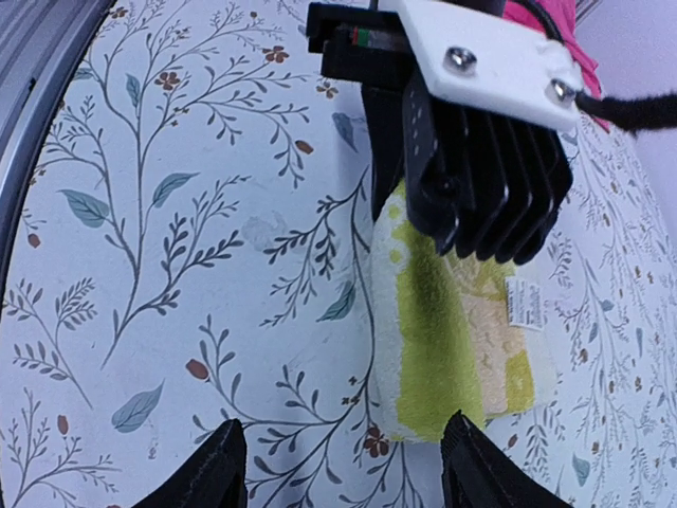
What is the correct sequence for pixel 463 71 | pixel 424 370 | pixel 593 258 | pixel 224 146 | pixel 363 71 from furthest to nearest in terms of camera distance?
pixel 593 258, pixel 224 146, pixel 424 370, pixel 363 71, pixel 463 71

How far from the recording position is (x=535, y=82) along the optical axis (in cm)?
6.6

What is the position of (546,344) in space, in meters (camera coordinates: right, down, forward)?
(0.128, 0.058, 0.194)

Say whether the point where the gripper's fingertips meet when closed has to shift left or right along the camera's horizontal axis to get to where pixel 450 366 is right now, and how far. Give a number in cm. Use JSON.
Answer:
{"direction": "right", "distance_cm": 4.3}

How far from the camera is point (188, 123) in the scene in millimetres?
182

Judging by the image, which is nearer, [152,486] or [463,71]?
[463,71]

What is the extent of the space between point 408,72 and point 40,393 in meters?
0.20

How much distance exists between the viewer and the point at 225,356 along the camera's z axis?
0.15 metres

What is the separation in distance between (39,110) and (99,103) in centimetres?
4.1

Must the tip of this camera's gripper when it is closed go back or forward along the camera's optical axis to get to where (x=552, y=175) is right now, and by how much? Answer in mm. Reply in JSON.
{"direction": "back", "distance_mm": 32}

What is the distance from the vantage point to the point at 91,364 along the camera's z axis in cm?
12.6

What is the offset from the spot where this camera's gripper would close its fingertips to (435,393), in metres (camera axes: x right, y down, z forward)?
(0.036, 0.004, 0.039)

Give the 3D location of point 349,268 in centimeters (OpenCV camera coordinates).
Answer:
(0.5, 0.9, 18.6)

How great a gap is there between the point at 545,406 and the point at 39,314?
0.29m

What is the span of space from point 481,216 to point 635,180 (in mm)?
520

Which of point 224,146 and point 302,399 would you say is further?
point 224,146

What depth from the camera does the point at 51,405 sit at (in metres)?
0.11

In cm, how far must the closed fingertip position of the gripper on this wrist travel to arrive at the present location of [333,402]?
6.8

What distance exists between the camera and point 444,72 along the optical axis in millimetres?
62

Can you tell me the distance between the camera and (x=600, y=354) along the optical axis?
237 mm

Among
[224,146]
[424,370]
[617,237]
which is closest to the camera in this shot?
[424,370]

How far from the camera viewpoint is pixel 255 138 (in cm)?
19.3

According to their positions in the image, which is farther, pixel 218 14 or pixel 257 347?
pixel 218 14

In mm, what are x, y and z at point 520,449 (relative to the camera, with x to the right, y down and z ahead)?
(113, 124, 183)

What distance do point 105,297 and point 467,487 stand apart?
15.7cm

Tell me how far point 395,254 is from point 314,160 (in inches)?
3.15

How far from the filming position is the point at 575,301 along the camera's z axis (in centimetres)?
24.4
